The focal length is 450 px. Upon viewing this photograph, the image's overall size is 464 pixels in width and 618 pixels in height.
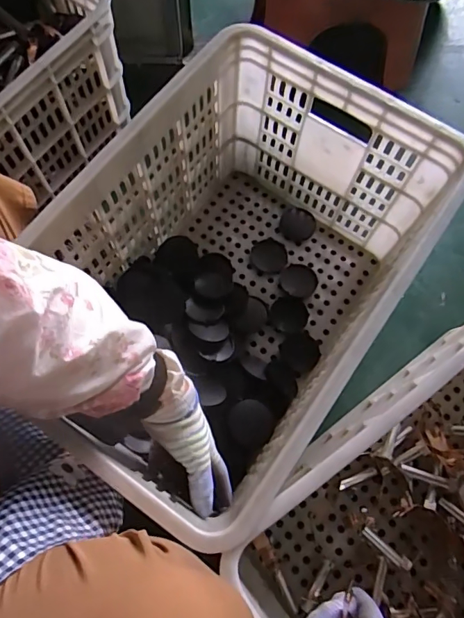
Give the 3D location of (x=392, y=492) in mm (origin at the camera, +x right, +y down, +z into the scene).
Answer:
(230, 263, 646)

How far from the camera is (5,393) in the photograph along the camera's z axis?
12.55 inches

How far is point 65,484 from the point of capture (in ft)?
1.366

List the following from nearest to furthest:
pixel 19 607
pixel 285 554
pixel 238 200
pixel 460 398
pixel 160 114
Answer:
pixel 19 607 → pixel 160 114 → pixel 285 554 → pixel 460 398 → pixel 238 200

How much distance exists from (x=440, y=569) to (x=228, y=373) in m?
0.388

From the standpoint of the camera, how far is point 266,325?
2.348ft

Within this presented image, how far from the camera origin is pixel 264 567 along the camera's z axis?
0.601 meters

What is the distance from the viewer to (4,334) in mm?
281

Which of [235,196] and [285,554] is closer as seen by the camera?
[285,554]

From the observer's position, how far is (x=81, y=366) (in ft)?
1.096

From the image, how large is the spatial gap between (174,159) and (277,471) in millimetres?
441

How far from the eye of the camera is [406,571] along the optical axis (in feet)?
2.015

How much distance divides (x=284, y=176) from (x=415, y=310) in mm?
310

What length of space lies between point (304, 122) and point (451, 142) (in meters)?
0.202

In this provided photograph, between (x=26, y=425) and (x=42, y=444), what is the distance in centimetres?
3.3

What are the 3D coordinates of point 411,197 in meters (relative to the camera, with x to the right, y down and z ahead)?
(0.246, -0.153, 0.630)

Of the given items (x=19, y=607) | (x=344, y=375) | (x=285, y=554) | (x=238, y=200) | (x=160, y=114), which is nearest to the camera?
(x=19, y=607)

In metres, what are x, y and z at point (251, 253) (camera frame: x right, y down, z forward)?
(0.032, -0.093, 0.766)

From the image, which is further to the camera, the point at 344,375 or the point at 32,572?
the point at 344,375

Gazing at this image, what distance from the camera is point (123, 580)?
25.7 centimetres

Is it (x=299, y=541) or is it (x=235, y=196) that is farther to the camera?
(x=235, y=196)

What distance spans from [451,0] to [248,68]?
64.4cm

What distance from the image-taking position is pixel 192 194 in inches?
29.72
